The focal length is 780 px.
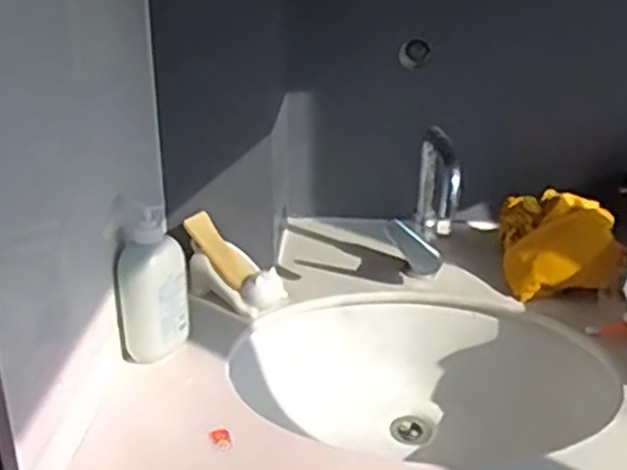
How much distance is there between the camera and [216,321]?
108.4 centimetres

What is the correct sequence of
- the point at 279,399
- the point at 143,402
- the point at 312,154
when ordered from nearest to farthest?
the point at 143,402 < the point at 279,399 < the point at 312,154

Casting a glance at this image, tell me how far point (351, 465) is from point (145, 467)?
220 millimetres

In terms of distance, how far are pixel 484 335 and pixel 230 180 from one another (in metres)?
0.43

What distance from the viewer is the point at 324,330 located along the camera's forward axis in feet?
3.67

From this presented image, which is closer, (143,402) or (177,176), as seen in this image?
(143,402)

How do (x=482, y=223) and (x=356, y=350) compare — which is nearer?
(x=356, y=350)

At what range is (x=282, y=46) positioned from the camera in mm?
1150

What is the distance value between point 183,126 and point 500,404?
602 millimetres

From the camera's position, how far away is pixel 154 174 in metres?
1.08

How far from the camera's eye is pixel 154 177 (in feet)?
3.53

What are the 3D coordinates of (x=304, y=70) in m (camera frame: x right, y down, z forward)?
(-0.014, -0.251, 1.188)

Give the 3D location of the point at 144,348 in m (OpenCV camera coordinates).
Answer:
(-0.210, 0.142, 0.963)

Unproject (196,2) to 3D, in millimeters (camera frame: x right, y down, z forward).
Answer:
(-156, -310, 1038)

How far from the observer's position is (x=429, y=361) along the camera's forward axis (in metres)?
1.15

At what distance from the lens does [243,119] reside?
118.4 cm

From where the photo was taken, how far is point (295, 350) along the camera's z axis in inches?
43.39

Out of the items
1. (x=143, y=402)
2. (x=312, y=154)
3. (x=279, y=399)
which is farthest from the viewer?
(x=312, y=154)

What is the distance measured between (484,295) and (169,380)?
0.47 metres

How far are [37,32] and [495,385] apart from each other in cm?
76.0

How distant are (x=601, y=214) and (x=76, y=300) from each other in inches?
29.49

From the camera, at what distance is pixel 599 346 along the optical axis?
1.05m
